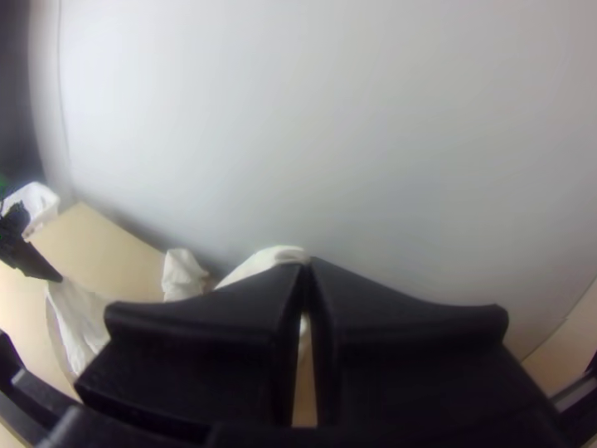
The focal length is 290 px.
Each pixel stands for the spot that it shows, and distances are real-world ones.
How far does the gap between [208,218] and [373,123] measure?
18.80 inches

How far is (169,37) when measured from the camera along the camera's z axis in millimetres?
491

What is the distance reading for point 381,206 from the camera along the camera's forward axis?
0.525 m

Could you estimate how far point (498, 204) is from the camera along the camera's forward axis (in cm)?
43.3

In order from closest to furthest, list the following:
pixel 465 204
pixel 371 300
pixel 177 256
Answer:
pixel 371 300, pixel 465 204, pixel 177 256

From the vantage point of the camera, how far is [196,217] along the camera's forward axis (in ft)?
2.414

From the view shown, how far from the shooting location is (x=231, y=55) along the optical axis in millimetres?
468

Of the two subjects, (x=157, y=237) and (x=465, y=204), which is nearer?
(x=465, y=204)

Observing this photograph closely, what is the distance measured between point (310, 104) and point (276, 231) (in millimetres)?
300

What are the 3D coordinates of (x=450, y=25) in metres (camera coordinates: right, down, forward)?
(0.236, -0.300, 0.313)

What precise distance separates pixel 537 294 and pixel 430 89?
54.6 centimetres

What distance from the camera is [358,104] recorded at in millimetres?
440

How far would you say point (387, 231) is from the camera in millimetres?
546

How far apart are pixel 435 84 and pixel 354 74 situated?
0.136m

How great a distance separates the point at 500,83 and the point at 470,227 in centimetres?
27.5

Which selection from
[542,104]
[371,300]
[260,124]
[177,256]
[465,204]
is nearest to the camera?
[371,300]

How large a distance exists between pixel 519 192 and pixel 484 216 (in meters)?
0.084

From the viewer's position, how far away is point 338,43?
395 millimetres

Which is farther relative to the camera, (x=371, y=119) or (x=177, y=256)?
(x=177, y=256)

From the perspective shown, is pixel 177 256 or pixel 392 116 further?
pixel 177 256

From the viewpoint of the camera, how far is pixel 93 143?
0.792m

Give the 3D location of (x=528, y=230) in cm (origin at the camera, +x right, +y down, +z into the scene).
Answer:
(45.4, 2.8, 43.1)

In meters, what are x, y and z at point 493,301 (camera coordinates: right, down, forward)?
(0.457, 0.200, 0.545)
